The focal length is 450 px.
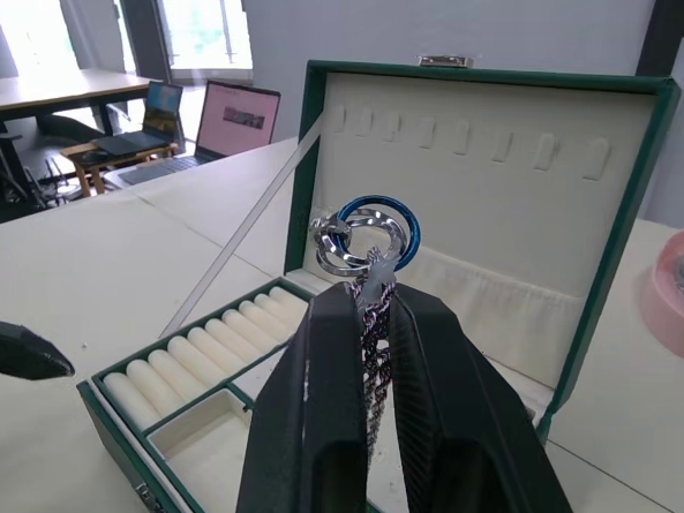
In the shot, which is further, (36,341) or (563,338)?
(563,338)

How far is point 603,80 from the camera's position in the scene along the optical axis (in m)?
0.222

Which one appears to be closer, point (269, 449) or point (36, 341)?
point (269, 449)

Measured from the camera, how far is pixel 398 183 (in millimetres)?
319

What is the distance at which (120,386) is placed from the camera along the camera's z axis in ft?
0.907

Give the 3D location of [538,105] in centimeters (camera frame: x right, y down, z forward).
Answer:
(10.8, -8.3, 24.9)

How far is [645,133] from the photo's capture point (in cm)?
21.8

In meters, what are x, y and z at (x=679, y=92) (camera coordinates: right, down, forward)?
(0.156, -0.076, 0.209)

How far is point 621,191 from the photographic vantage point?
0.751 ft

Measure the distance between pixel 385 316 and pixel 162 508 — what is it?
0.601 ft

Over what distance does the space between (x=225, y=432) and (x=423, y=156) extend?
212mm

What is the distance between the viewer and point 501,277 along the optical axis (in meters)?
0.278

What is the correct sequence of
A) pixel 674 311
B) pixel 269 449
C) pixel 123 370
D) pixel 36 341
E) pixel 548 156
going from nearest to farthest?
1. pixel 269 449
2. pixel 36 341
3. pixel 548 156
4. pixel 123 370
5. pixel 674 311

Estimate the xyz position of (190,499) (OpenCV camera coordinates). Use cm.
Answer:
(-7.1, 11.4, 20.8)

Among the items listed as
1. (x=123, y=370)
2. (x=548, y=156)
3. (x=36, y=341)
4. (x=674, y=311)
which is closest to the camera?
(x=36, y=341)

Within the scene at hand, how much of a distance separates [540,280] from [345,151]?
0.555ft

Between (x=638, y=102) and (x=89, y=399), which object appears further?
(x=89, y=399)

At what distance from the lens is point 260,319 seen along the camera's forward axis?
0.328 m

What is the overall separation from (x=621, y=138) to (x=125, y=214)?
2.042 ft

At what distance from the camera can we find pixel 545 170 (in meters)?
0.252

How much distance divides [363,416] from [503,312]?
0.787 feet

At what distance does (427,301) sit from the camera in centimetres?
8.5

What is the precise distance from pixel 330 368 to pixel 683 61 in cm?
108.9
